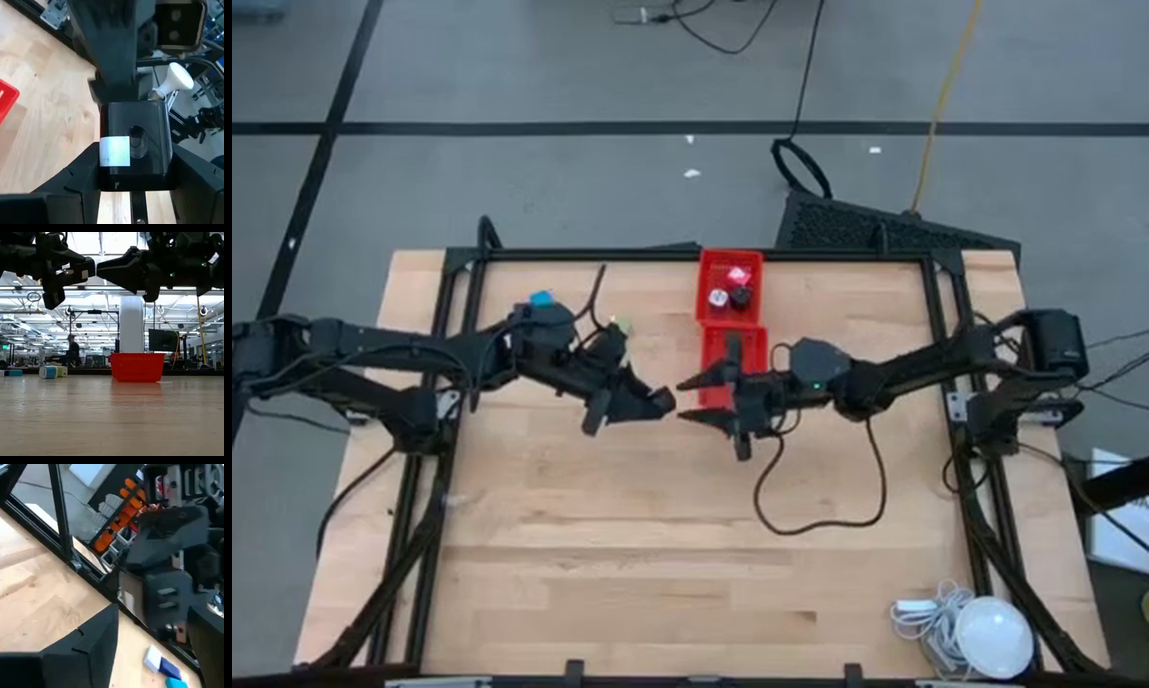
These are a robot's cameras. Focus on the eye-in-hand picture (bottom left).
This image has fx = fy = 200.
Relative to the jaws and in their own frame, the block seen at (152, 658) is 3.4 centimetres to the right, 27.1 centimetres down and 26.1 centimetres forward.
